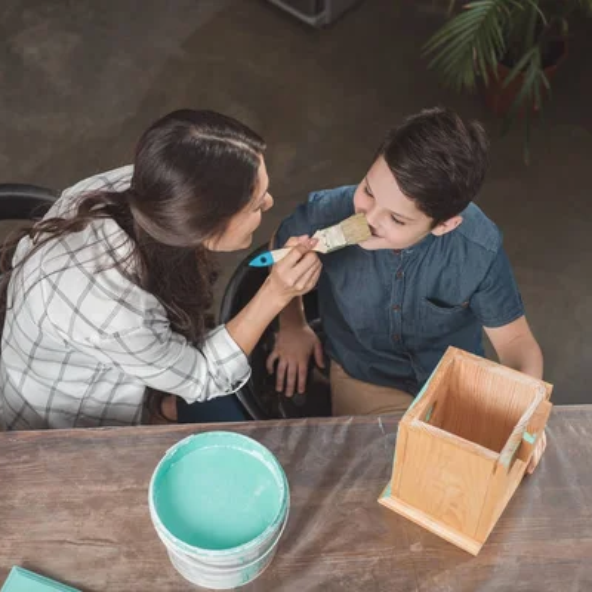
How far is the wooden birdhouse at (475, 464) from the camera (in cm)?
123.5
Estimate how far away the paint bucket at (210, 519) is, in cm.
116.1
